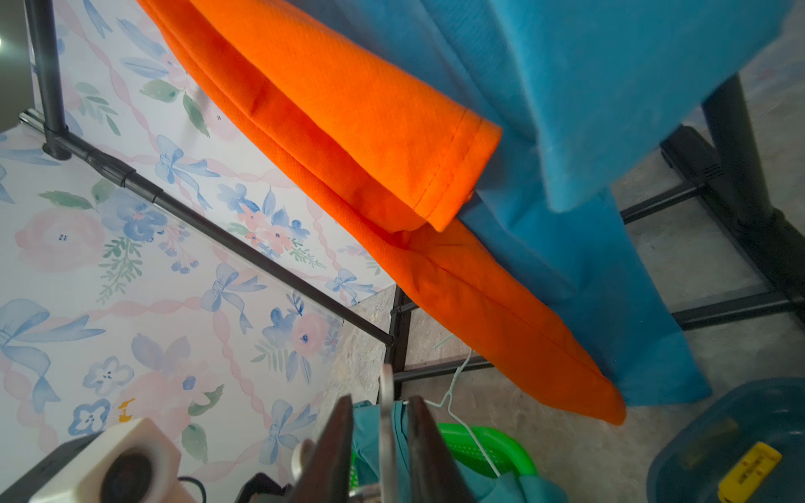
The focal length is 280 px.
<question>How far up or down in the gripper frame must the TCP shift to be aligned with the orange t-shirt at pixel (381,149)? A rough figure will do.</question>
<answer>3 inches up</answer>
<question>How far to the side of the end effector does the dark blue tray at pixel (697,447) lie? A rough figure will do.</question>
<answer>10 inches to the right</answer>
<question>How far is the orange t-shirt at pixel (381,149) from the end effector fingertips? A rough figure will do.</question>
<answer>~3 inches</answer>
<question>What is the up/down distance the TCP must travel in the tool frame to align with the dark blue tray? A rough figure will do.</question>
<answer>6 inches down</answer>
